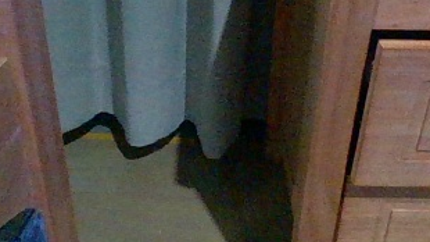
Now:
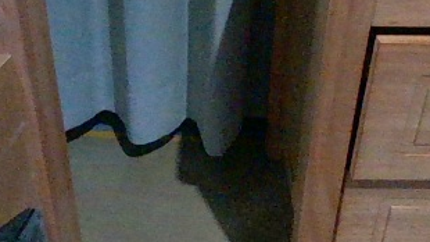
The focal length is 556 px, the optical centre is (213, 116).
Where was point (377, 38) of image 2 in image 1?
[379, 42]
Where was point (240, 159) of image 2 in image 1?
[239, 161]
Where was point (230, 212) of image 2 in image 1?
[229, 214]
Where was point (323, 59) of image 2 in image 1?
[324, 62]
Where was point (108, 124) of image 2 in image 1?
[106, 126]
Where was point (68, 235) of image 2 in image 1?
[65, 240]
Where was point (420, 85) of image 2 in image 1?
[422, 89]
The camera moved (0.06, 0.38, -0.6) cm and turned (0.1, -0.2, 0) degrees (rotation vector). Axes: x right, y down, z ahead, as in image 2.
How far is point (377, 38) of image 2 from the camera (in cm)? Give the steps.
Same point in image 1: (379, 42)
Lens distortion: small
Without the rotation = (379, 42) rotated by (-0.1, 0.2, 0) degrees = (381, 43)
Disparity in y = 43 - 38 = 5 px, too small to triangulate
Estimated depth ≈ 43.9 cm
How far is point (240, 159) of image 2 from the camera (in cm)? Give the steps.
Same point in image 1: (239, 161)
Lens distortion: small
Without the rotation = (239, 161) rotated by (-0.1, 0.2, 0) degrees = (241, 162)
Disparity in y = 162 - 159 = 3 px, too small to triangulate
Estimated depth ≈ 96.3 cm
